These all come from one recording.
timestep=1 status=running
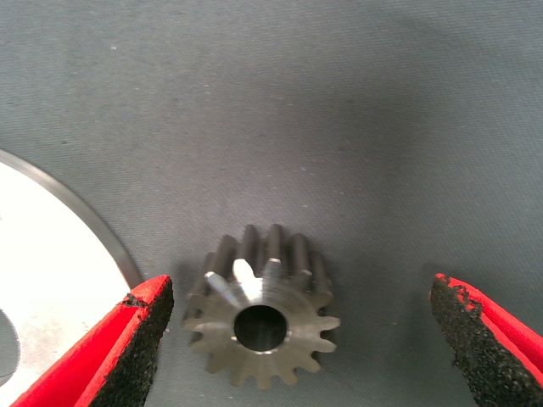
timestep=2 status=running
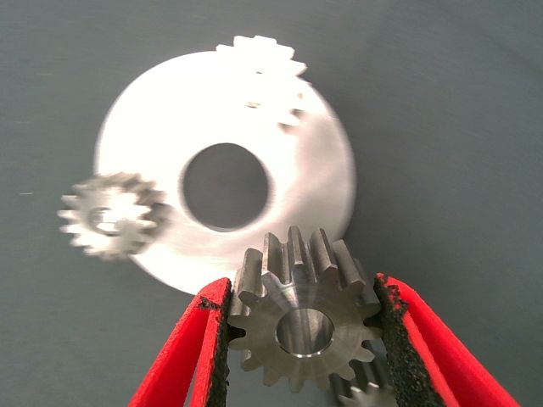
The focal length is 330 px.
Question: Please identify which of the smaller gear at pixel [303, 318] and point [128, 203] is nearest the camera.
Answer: smaller gear at pixel [303, 318]

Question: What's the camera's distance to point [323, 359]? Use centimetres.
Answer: 8.6

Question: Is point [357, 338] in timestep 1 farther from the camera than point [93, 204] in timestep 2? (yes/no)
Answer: No.

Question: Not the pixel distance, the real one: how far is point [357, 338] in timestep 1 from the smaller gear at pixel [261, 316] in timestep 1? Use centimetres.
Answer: 4.6

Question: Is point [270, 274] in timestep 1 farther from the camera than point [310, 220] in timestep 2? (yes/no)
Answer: No.

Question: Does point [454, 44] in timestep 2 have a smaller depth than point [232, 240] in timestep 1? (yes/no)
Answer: No.

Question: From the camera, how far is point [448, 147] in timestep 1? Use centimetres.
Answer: 9.8

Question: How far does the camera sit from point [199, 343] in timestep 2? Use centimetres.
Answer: 7.6

